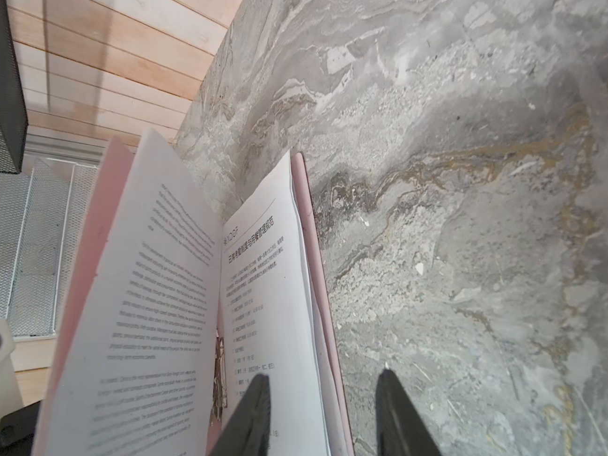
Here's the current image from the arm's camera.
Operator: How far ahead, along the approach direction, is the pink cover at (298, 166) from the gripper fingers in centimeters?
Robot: 19.6 cm
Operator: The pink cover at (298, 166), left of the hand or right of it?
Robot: left
